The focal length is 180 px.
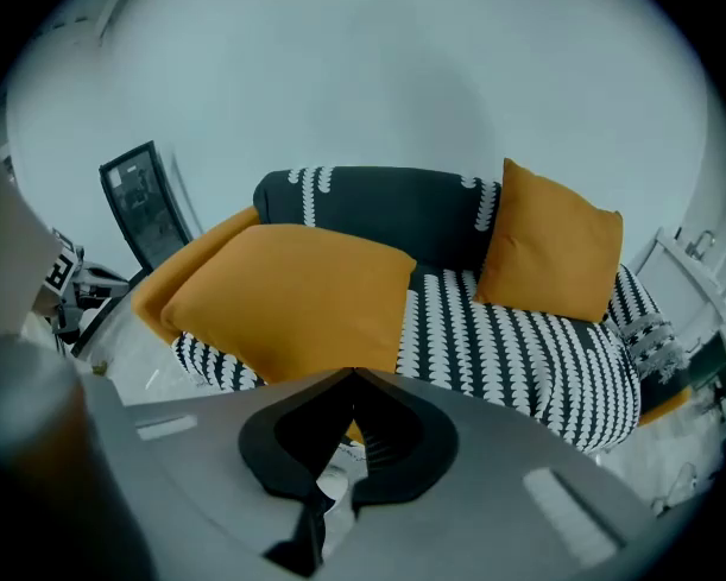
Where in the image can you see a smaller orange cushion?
(551,242)

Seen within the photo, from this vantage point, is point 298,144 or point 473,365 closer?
point 473,365

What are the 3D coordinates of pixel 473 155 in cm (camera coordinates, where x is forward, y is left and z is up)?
(43.8, -35.4, 42.8)

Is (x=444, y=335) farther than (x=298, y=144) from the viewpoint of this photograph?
No

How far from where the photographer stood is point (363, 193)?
0.552 m

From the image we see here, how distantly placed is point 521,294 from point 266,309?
593 millimetres

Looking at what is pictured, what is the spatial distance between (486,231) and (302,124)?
73.8 cm

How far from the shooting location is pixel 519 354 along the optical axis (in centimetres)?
32.6

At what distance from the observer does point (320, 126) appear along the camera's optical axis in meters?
0.484

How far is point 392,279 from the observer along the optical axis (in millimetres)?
364

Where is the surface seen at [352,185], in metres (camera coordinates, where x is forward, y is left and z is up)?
(0.549, 0.034, 0.349)

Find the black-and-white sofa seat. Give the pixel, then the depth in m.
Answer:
[513,345], 0.345 m

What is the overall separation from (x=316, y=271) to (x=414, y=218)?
0.398m

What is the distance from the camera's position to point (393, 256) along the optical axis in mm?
396

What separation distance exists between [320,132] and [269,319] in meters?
0.650

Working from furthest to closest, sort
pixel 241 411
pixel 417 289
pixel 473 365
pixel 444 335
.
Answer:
pixel 417 289 → pixel 444 335 → pixel 473 365 → pixel 241 411

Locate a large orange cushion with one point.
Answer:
(294, 297)

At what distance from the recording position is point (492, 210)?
0.468 metres

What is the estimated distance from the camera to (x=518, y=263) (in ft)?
1.230

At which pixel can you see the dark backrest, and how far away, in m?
[383,207], 0.558 m

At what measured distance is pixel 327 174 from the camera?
0.551m
